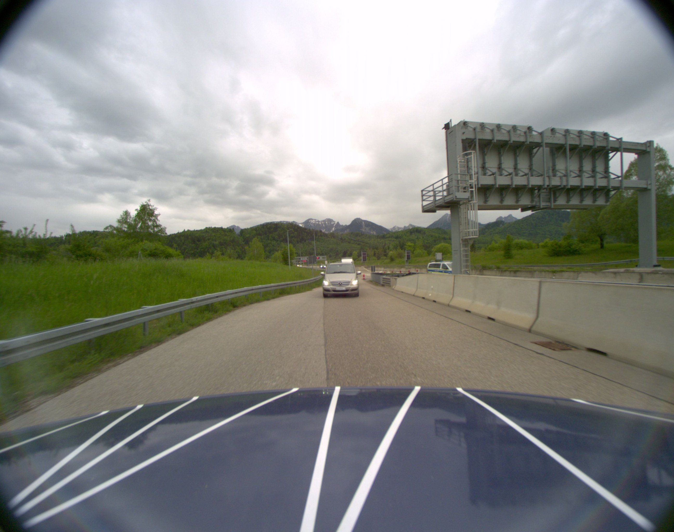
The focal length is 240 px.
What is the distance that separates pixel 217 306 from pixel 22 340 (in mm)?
5078

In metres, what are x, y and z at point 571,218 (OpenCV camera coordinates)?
(45.15, -9.80, 45.78)

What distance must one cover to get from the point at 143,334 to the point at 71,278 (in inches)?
188

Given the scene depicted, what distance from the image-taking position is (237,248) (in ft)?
148

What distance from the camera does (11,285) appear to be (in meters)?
6.45

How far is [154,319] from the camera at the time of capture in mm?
5541

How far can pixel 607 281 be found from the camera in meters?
17.6

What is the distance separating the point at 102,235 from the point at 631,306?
66.6m

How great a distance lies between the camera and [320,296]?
1408 cm

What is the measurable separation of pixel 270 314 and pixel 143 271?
8208mm

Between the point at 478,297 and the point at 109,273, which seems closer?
the point at 478,297

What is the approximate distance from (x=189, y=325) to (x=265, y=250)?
64.8m

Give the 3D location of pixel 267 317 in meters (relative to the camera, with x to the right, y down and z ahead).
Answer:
(-2.44, 1.68, 8.19)

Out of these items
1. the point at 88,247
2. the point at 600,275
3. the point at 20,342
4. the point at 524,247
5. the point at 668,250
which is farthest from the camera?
the point at 524,247

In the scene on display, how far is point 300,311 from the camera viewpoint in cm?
905

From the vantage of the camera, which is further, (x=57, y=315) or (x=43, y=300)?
(x=43, y=300)

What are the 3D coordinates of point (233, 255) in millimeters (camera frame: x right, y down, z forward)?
(-19728, -2539, 44648)

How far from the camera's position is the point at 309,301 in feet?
37.7

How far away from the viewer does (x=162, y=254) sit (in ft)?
75.4

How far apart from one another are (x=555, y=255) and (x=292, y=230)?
49.3 meters

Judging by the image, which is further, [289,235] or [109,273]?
[289,235]

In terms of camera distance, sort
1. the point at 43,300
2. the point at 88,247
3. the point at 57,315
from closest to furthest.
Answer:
the point at 57,315 < the point at 43,300 < the point at 88,247

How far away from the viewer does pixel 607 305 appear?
3.87m
